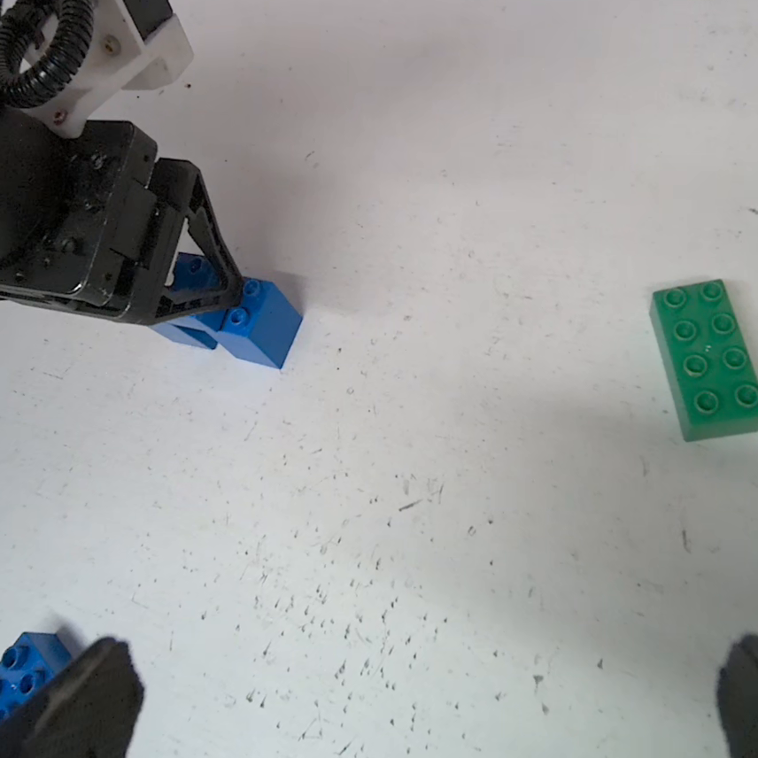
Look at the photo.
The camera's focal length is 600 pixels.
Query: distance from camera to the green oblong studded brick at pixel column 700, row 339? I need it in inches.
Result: Its depth is about 10 in.
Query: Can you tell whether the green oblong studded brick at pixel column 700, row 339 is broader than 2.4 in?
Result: No.
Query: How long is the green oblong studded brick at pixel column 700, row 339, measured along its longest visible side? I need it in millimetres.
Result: 66 mm or so.
